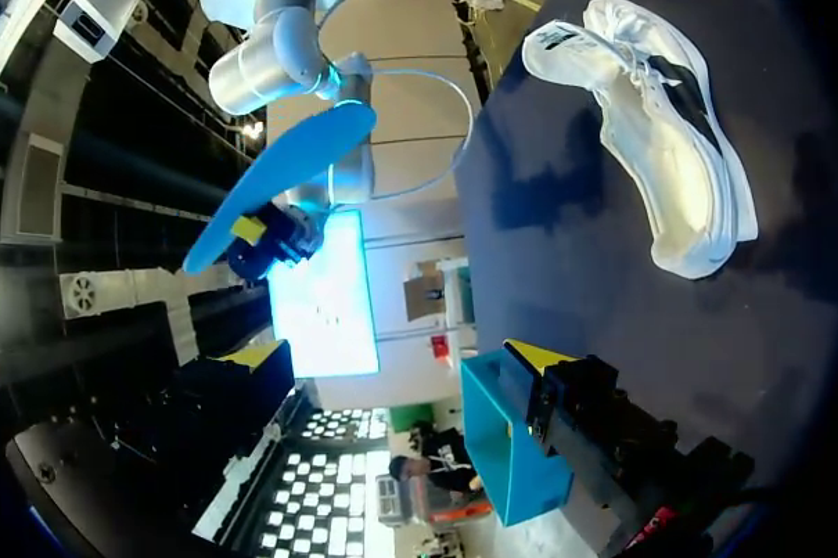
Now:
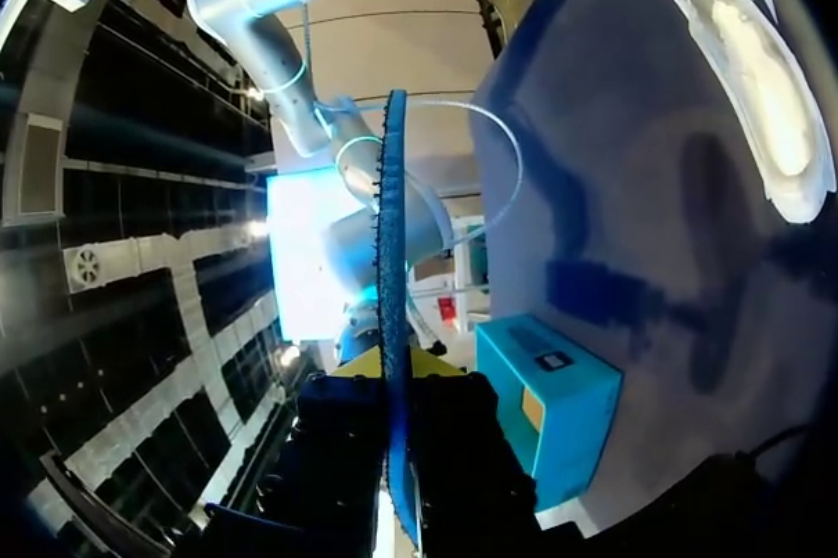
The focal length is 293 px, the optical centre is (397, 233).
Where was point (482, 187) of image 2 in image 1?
[465, 230]
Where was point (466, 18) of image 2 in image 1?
[454, 63]
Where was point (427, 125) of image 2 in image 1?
[418, 173]
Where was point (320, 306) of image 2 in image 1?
[317, 345]
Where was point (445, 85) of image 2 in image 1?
[434, 131]
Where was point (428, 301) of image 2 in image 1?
[421, 340]
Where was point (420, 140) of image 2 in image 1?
[412, 187]
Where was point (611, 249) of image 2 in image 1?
[568, 293]
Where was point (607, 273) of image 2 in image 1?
[566, 312]
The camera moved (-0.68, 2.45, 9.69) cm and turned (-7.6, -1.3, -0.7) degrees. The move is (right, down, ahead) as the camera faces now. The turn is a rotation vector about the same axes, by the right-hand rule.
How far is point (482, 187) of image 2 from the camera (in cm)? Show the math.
In image 1: (465, 230)
Lens distortion: small
Without the rotation = (465, 230) rotated by (7.6, 1.3, 0.7) degrees = (473, 192)
Parallax in x = 473 − 482 = -9 px, too small to triangulate
Depth ≈ 91.9 cm
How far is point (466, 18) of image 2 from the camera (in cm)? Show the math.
In image 1: (454, 63)
Lens distortion: too large to triangulate
Depth ≈ 194.7 cm
